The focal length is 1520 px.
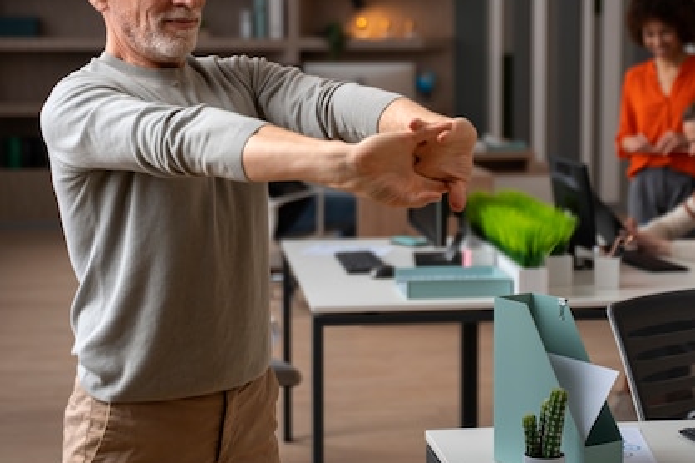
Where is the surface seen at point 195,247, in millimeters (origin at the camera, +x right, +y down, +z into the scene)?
(-246, 25, 2476)

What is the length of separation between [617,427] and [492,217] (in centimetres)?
205

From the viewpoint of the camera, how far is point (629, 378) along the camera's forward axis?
3514 millimetres

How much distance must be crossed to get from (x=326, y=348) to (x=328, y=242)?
64.0 inches

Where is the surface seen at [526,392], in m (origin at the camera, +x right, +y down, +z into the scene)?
(0.33, 0.29, 2.78)

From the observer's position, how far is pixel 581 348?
2.76 metres

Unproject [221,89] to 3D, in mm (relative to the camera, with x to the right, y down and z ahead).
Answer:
(-216, -245, 2624)

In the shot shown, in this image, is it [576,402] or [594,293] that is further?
[594,293]

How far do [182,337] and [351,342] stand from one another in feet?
16.1

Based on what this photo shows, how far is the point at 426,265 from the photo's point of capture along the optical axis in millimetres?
4975

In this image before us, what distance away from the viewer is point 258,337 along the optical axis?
2.62 m

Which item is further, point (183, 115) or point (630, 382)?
point (630, 382)

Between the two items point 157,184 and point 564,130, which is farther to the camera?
point 564,130

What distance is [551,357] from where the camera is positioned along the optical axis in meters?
2.78

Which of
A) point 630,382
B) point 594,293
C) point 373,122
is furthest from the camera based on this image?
point 594,293

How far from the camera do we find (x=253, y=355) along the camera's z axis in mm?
2608

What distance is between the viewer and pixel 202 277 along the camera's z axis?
2494mm

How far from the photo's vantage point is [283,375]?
481 centimetres

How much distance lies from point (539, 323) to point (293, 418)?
10.4 feet

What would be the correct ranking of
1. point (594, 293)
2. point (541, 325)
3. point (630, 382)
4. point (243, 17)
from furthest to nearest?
point (243, 17) > point (594, 293) > point (630, 382) > point (541, 325)

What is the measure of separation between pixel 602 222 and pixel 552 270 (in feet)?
2.86

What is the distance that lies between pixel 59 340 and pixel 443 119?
5.57 meters

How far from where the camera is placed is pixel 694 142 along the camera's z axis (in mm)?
5456
